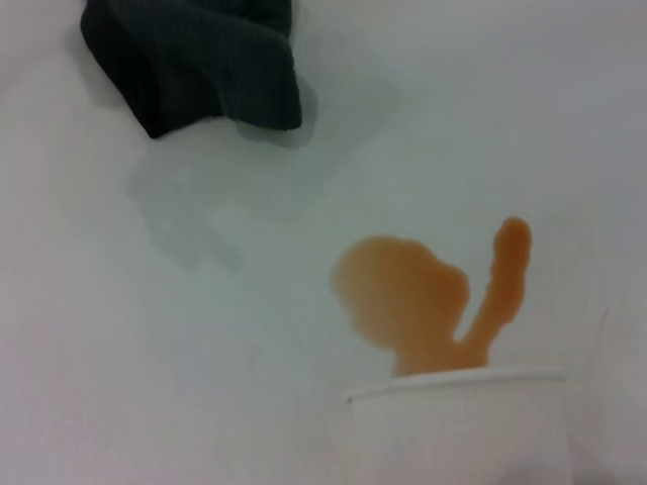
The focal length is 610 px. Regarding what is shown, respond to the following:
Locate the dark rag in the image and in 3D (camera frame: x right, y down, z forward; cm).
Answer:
(202, 61), at (-5.6, -8.1, 27.1)

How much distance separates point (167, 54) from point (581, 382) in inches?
8.74

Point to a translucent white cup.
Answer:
[456,429]

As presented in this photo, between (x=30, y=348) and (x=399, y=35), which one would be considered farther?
(x=399, y=35)

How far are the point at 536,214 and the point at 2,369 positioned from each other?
223 mm

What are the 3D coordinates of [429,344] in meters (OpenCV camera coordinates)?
(0.038, 0.039, 0.237)

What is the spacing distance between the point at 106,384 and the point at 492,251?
161 mm

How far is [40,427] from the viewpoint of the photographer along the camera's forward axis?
0.227 metres

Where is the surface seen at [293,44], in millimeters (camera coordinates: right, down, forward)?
(-18, -99, 306)

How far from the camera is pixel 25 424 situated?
8.96 inches

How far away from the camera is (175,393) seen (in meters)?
0.231

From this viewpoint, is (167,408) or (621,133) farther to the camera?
(621,133)

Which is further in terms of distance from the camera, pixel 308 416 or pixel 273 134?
pixel 273 134

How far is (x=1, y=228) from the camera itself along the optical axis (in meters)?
0.263

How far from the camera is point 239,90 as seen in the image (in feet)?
0.873

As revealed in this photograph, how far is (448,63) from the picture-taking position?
30.0 centimetres

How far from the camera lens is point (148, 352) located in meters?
0.238

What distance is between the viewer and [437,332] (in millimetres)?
239

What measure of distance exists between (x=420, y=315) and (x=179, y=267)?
0.100 meters
